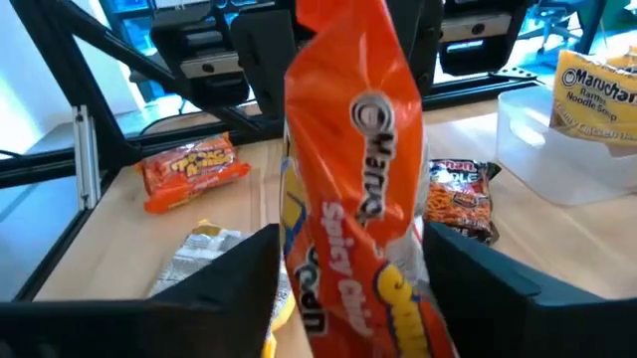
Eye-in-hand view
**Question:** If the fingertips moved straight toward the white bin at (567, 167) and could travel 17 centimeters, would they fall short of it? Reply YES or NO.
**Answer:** YES.

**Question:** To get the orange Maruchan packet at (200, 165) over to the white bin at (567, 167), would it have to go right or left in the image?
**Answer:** right

